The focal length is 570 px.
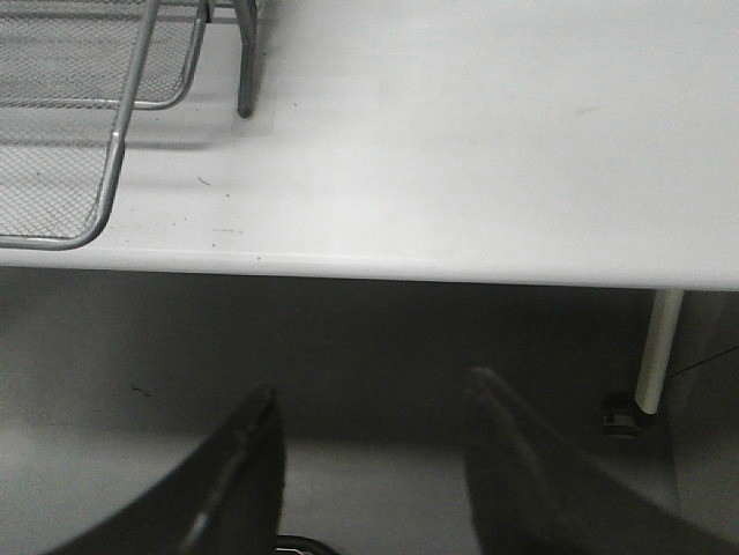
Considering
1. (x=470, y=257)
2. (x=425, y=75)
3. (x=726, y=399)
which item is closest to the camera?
(x=470, y=257)

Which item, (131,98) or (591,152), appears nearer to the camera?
(131,98)

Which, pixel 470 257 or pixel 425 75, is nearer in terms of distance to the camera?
pixel 470 257

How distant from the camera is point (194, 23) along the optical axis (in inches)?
14.11

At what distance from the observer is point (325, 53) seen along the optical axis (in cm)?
43.7

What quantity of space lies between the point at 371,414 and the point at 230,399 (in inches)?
10.25

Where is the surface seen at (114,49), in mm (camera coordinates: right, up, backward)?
(-193, 165, -441)

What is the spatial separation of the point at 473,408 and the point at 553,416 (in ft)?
3.28

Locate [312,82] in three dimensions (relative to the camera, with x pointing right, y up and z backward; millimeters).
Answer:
(-40, 136, -427)

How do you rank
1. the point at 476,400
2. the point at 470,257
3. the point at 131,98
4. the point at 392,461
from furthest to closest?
the point at 392,461 > the point at 470,257 > the point at 131,98 > the point at 476,400

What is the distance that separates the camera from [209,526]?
6.6cm

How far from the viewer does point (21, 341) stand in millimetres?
1109

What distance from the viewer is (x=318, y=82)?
0.43 meters

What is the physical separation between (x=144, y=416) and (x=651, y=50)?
97.7 centimetres

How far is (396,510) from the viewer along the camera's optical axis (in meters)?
0.97

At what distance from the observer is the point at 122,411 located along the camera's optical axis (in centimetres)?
105.2

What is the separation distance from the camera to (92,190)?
0.40m

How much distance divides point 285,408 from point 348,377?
0.13m

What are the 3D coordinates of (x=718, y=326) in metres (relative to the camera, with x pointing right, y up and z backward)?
(0.461, -0.081, -0.750)

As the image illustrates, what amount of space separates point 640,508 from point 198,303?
1.11 metres

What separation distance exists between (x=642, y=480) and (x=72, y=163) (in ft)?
3.19

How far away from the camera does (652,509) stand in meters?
0.07
